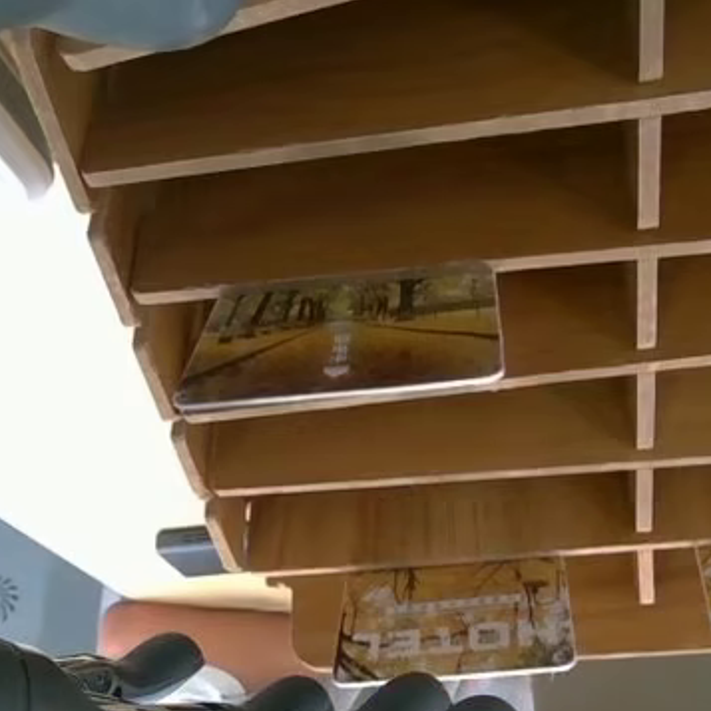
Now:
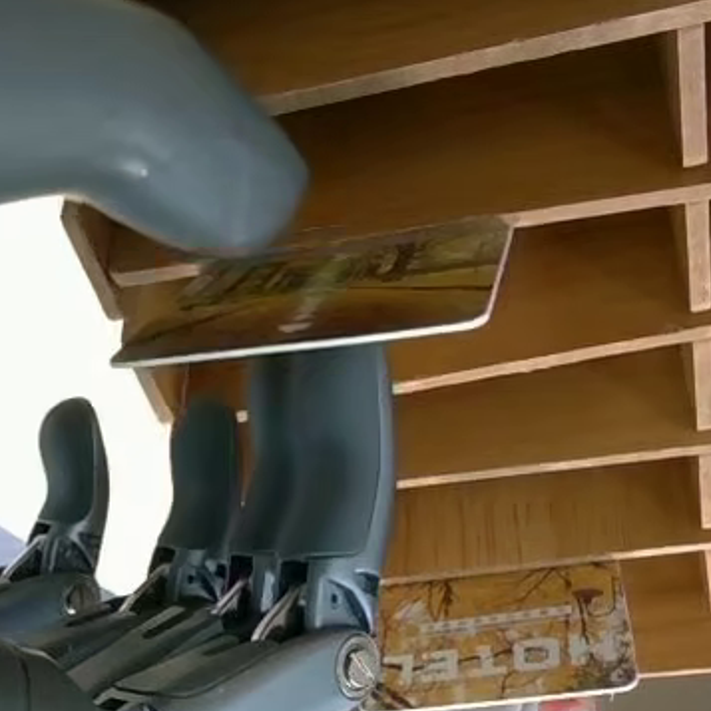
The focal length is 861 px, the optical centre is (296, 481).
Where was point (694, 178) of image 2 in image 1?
[646, 239]
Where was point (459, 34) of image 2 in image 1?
[455, 109]
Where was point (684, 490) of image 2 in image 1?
[622, 499]
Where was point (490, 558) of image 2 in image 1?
[452, 550]
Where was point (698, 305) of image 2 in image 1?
[643, 344]
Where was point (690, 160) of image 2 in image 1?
[643, 224]
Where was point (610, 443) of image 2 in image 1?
[562, 456]
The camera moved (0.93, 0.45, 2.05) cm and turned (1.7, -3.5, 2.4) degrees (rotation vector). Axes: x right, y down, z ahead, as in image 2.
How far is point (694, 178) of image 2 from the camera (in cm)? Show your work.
Same point in image 1: (646, 239)
Lens distortion: small
Without the rotation = (646, 239) rotated by (-1.7, 3.5, -2.4) degrees = (695, 244)
Parallax in y = 244 - 178 = 66 px
Pixels from centre = 244 - 481 = -237 px
Depth = (focal length * move down - pixels from centre * move ahead) / parallax = (861 * 0.45 - (-237) * 2.05) / 66 = (387.45 - (-485.85)) / 66 = 873.3 / 66 = 13.2 cm
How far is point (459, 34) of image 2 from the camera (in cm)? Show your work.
Same point in image 1: (455, 109)
Lens distortion: small
Without the rotation = (455, 109) rotated by (-1.7, 3.5, -2.4) degrees = (492, 127)
Parallax in y = 127 - 34 = 93 px
Pixels from centre = 127 - 481 = -354 px
Depth = (focal length * move down - pixels from centre * move ahead) / parallax = (861 * 0.45 - (-354) * 2.05) / 93 = (387.45 - (-725.7)) / 93 = 1113.15 / 93 = 12.0 cm
